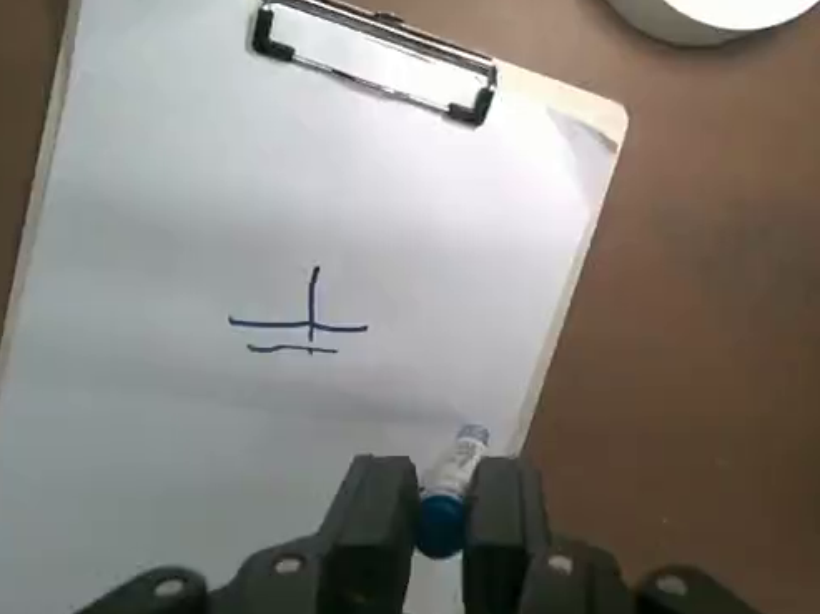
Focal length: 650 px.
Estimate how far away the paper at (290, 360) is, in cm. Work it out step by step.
Actual span ~ 21.6 cm
Edge pixels: (21, 299), (528, 414)
Span in pixels = sqrt((528 - 21)**2 + (414 - 299)**2) = 520 px
Depth = focal length * actual span / span in pixels = 650 * 21.6 / 520 = 27.0 cm
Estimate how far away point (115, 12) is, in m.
0.236
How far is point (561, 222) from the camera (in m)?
0.287
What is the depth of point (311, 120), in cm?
25.7
